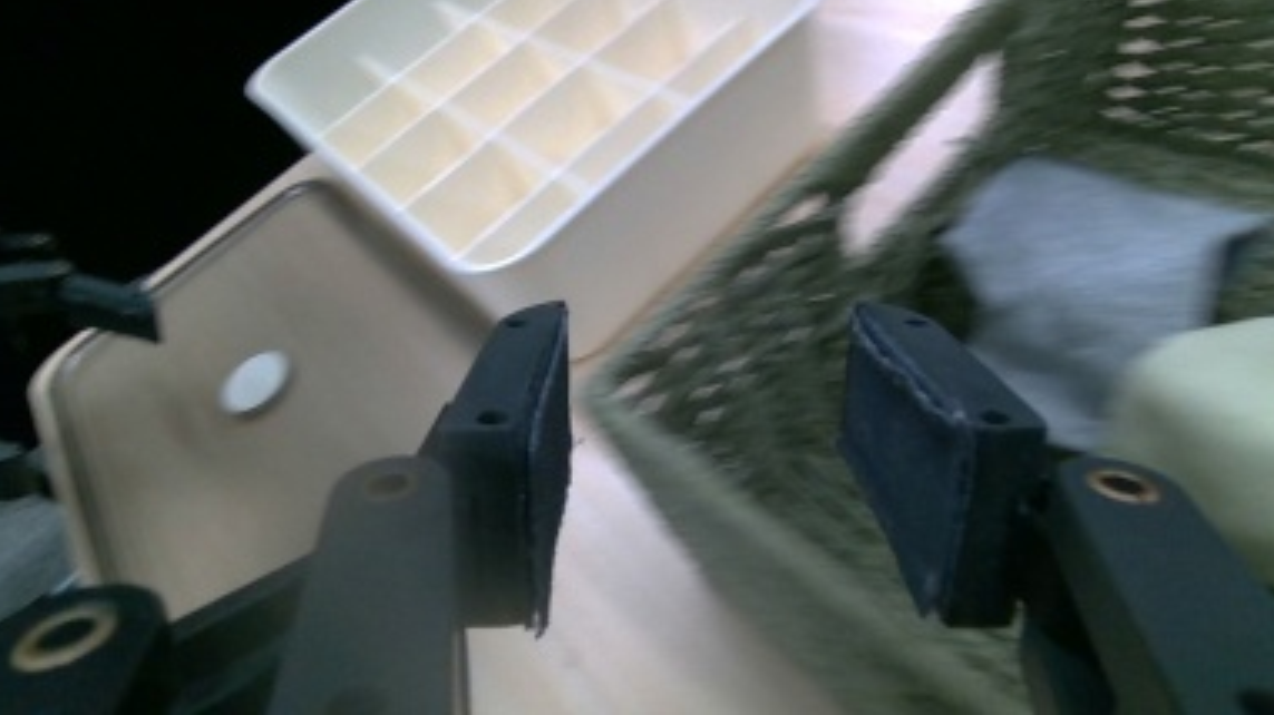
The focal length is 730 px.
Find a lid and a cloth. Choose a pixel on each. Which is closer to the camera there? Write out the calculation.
Lid: at (208, 425), depth ≈ 37.2 cm
Cloth: at (1091, 255), depth ≈ 22.0 cm
Depths: 22.0 < 37.2
Closer: cloth
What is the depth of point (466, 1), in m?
0.487
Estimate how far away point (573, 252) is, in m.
0.272
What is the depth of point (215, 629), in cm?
6.0
